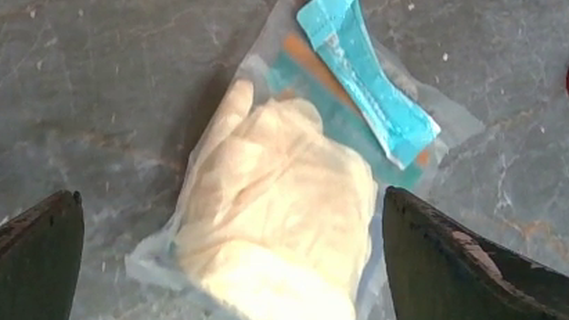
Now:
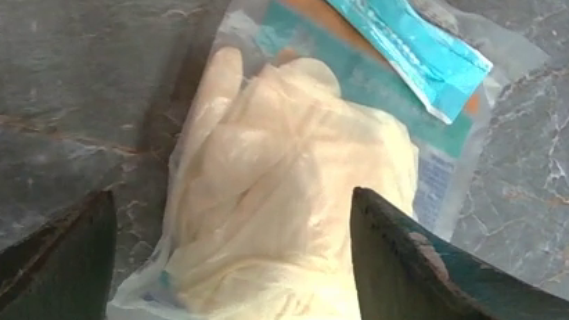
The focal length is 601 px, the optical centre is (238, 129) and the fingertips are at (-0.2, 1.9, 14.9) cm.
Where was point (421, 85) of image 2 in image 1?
[384, 135]
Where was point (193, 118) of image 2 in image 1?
[212, 127]
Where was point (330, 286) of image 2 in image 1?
[297, 273]
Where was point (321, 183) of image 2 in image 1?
[300, 195]
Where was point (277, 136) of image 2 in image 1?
[272, 152]
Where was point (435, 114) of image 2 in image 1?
[392, 160]
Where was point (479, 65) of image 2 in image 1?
[430, 128]
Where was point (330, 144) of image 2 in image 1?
[310, 167]
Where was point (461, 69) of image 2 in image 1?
[416, 129]
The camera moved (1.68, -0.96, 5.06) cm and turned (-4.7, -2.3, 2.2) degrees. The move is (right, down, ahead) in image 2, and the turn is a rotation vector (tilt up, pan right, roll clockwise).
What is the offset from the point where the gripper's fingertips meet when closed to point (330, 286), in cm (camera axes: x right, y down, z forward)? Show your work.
Same point in image 1: (297, 273)
Lens distortion: small
With the camera's turn undone = (297, 273) rotated by (4.7, 2.3, -2.2) degrees = (325, 220)
Shift in y = 220 - 286 = -66 px
Pixels from centre = 220 - 129 = 91 px
Depth = (focal length × move down - pixels from centre × move ahead) / shift = (601 × (-0.96) - 91 × 5.06) / (-66) = (-576.96 - 460.46) / (-66) = -1037.42 / (-66) = 15.7 cm
Right of the camera = (x - centre x) × depth / focal length = (330 - 238) × 15.7 / 601 = 2.4 cm
Down from the camera = (y - centre y) × depth / focal length = (286 - 129) × 15.7 / 601 = 4.1 cm
From the fingertips = (right, down, depth) - fingertips = (2.4, 4.1, 15.7) - (-0.2, 1.9, 14.9) = (2.6, 2.2, 0.8) cm
Would the fingertips close on that exact spot? no
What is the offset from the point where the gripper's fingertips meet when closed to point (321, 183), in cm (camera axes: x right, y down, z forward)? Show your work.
Same point in image 1: (300, 195)
Lens distortion: small
With the camera's turn undone = (300, 195) rotated by (4.7, 2.3, -2.2) degrees = (326, 143)
Shift in y = 143 - 183 = -40 px
Pixels from centre = 143 - 129 = 14 px
Depth = (focal length × move down - pixels from centre × move ahead) / shift = (601 × (-0.96) - 14 × 5.06) / (-40) = (-576.96 - 70.84) / (-40) = -647.8 / (-40) = 16.2 cm
Right of the camera = (x - centre x) × depth / focal length = (321 - 238) × 16.2 / 601 = 2.2 cm
Down from the camera = (y - centre y) × depth / focal length = (183 - 129) × 16.2 / 601 = 1.5 cm
From the fingertips = (right, down, depth) - fingertips = (2.2, 1.5, 16.2) - (-0.2, 1.9, 14.9) = (2.4, -0.4, 1.3) cm
Would the fingertips close on that exact spot? maybe
